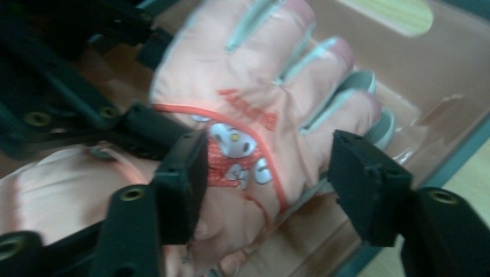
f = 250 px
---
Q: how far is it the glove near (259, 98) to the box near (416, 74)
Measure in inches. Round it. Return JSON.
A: {"result_in": 5}
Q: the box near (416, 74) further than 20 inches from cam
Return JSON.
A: {"result": false}
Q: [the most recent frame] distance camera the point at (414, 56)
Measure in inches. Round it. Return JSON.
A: {"result_in": 7}
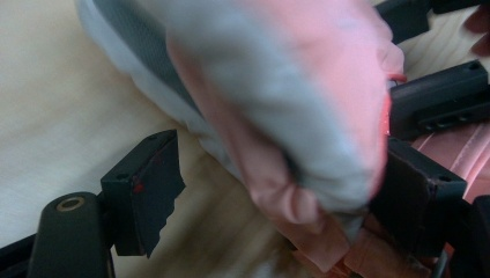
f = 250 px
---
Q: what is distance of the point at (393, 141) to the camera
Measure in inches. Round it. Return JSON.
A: {"result_in": 3}
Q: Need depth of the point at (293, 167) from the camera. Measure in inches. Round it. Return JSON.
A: {"result_in": 3}
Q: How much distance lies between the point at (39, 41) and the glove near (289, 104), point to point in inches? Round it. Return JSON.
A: {"result_in": 5}
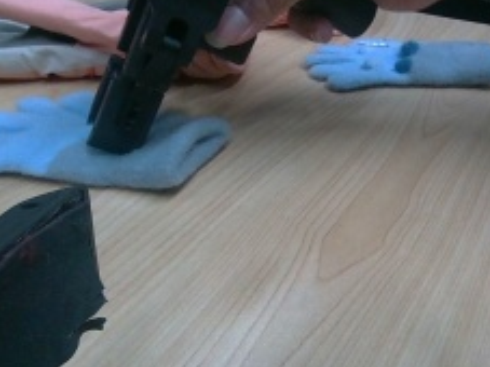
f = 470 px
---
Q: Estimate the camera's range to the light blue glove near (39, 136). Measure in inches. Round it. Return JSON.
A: {"result_in": 10}
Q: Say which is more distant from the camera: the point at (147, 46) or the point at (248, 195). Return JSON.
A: {"result": "point at (248, 195)"}
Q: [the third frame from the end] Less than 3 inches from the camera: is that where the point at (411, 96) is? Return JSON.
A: {"result": false}
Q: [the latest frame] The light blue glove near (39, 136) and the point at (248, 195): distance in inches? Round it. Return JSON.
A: {"result_in": 4}
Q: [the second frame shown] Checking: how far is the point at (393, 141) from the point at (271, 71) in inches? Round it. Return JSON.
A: {"result_in": 2}
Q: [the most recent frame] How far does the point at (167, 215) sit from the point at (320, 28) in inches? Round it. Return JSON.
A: {"result_in": 5}
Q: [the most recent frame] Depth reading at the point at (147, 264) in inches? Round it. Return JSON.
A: {"result_in": 7}
